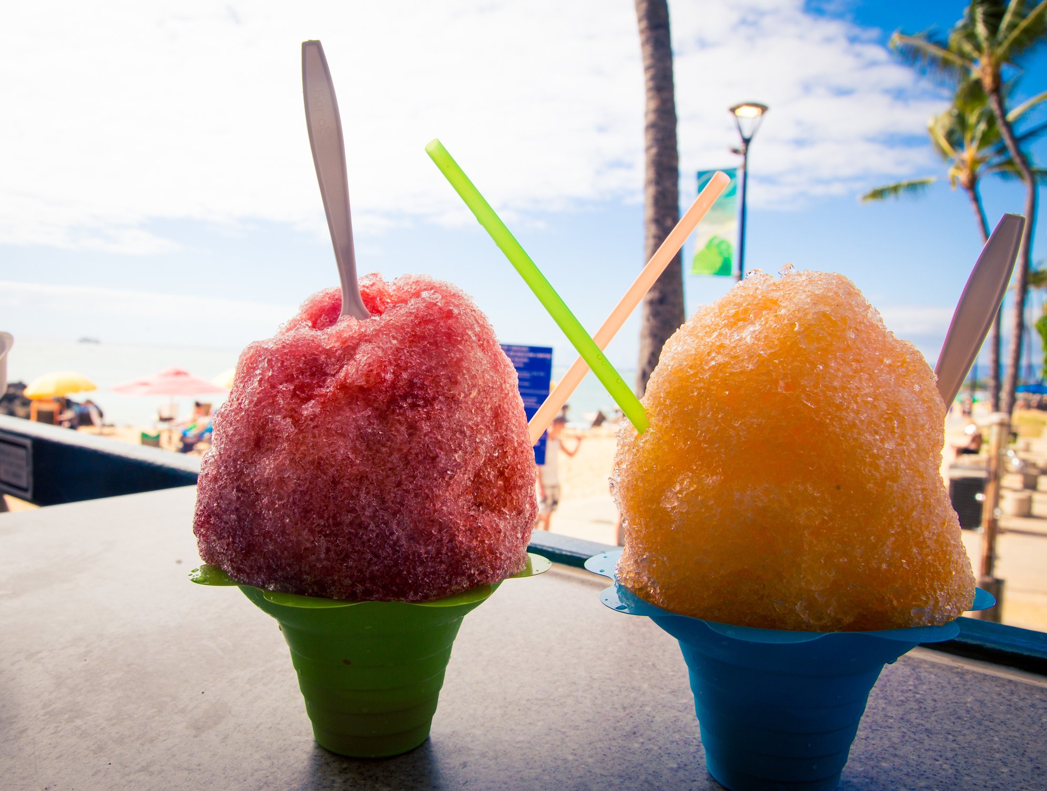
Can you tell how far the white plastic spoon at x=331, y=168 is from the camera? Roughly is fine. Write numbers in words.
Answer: Twenty-eight centimetres
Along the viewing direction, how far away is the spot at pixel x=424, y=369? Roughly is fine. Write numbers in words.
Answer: Twenty-eight centimetres
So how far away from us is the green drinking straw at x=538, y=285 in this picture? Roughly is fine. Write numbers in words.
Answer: Twenty-nine centimetres
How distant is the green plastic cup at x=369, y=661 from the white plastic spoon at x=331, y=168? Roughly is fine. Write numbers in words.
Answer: Sixteen centimetres
